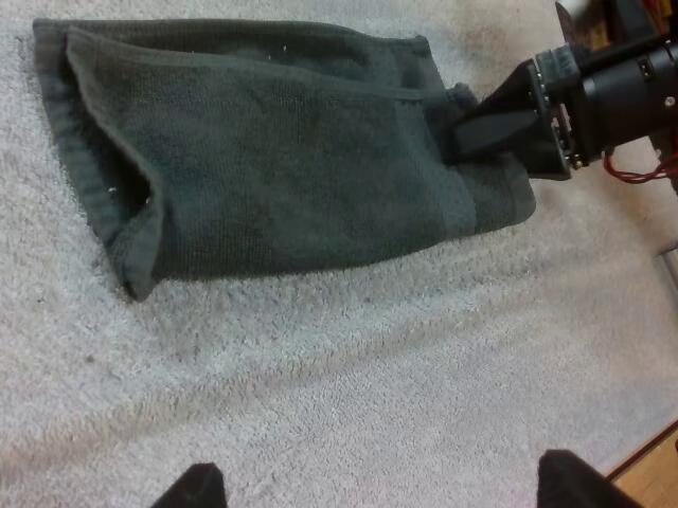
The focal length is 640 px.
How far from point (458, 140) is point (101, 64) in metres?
0.225

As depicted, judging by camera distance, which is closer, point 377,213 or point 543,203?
point 377,213

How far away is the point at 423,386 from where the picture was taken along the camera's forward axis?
393 millimetres

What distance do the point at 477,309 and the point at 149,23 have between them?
10.55 inches

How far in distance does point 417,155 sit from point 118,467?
0.264m

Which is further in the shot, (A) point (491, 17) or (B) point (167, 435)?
(A) point (491, 17)

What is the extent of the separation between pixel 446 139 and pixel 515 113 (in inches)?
2.18

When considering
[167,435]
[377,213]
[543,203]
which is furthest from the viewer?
[543,203]

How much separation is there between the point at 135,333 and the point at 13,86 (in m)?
0.130

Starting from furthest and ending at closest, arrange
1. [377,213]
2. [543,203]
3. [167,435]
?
[543,203]
[377,213]
[167,435]

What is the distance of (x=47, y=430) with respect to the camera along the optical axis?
0.269m

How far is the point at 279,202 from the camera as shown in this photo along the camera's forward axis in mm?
359

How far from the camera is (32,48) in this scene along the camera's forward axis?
31.6cm

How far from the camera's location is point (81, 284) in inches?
11.62

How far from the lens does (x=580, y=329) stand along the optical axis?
1.646 ft

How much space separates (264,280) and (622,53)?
0.794 ft

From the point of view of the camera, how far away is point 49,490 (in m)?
0.263

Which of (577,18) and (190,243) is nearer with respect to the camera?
(190,243)

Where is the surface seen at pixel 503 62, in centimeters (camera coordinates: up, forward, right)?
(17.3, 55.2, 12.8)

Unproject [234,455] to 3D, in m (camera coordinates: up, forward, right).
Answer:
(-0.092, 0.312, -0.057)

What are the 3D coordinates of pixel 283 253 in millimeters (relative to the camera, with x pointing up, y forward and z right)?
(7, 354, -38)

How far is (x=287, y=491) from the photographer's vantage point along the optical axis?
0.322m

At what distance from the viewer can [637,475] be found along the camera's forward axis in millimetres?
483
